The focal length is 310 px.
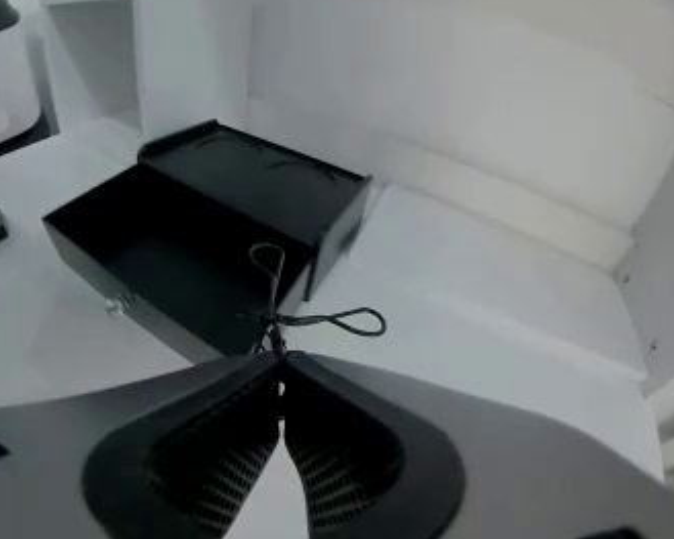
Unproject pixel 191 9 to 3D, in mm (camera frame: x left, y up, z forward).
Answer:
(177, 326, 277)

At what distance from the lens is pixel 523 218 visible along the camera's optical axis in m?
0.457

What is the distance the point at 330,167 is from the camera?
0.358 m

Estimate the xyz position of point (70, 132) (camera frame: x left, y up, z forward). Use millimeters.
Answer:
(495, 241, 412)

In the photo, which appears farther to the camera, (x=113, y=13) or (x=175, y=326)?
(x=113, y=13)

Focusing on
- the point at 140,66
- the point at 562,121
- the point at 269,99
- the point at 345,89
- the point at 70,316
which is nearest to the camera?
the point at 70,316

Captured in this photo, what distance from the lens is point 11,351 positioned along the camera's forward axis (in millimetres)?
177

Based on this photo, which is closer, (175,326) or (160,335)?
(175,326)

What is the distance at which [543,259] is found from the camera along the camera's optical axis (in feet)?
1.425

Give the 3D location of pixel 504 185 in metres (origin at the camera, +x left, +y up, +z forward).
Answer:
(-0.255, 0.117, 0.438)

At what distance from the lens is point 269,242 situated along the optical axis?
28.0cm

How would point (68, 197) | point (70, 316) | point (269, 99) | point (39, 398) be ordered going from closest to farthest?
point (39, 398)
point (70, 316)
point (68, 197)
point (269, 99)

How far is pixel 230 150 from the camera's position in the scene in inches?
13.57

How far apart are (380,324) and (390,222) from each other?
168mm

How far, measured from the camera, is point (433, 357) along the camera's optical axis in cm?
29.1

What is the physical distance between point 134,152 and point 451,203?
1.705 ft

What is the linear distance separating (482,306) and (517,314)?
0.046m

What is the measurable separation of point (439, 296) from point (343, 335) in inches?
4.92

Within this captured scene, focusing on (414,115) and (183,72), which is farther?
(414,115)

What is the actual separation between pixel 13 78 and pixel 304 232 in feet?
3.108

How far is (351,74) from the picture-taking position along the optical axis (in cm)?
41.6

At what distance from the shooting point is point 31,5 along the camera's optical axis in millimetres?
484

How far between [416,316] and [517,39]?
368 mm
